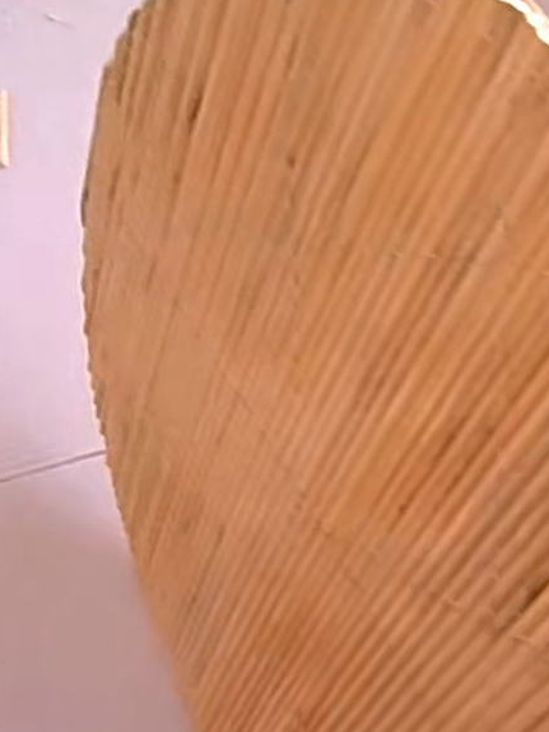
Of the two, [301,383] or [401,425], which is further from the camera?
[301,383]

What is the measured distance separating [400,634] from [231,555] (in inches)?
6.46

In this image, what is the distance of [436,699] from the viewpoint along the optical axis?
442 mm

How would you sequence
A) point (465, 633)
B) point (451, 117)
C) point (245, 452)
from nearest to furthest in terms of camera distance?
point (451, 117) < point (465, 633) < point (245, 452)

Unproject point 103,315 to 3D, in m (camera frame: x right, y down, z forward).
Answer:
(-0.122, -0.038, 0.699)

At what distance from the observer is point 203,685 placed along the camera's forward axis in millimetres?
674

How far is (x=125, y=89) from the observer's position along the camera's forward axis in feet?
1.879

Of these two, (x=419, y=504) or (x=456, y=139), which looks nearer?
(x=456, y=139)

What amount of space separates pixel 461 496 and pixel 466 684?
8.6 cm

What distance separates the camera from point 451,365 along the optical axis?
15.10 inches

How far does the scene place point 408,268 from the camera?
0.390 m

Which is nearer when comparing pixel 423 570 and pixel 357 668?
pixel 423 570

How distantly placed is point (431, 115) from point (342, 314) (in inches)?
4.49

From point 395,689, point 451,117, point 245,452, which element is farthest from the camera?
point 245,452

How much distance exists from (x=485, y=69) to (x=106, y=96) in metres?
0.327

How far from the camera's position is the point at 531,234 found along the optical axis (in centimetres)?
33.1

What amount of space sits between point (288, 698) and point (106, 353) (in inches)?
11.04

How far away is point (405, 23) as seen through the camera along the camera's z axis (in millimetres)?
353

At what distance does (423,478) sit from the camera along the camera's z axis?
1.366 ft

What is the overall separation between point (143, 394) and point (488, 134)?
0.387m

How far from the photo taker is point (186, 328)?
1.911 ft

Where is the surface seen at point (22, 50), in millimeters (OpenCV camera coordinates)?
(-266, -334, 1002)

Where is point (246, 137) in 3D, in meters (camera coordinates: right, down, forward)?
(-0.014, -0.115, 0.471)
